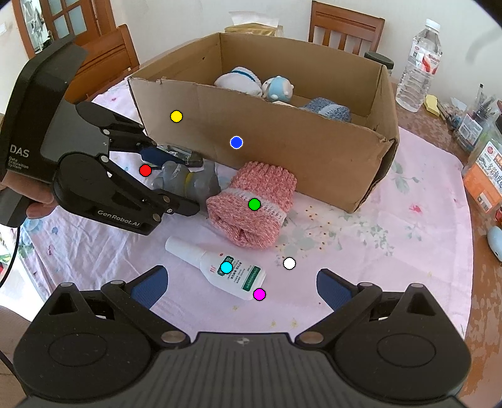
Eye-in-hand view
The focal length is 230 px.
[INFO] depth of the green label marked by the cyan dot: 18.7 centimeters
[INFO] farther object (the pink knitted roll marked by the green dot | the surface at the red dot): The surface at the red dot
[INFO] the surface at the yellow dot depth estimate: 23.3 centimeters
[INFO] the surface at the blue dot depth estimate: 22.7 centimeters
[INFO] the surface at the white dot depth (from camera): 20.6 centimeters
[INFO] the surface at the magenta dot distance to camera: 19.1 centimeters
